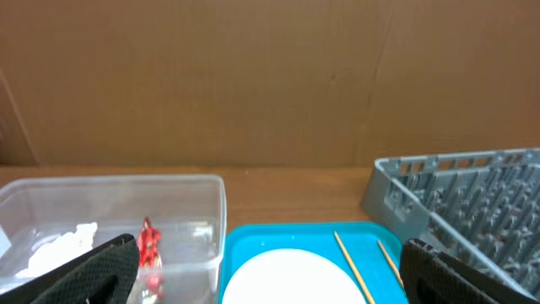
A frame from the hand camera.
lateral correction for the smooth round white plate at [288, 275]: right
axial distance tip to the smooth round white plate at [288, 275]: 21.5 centimeters
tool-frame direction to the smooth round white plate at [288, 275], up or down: down
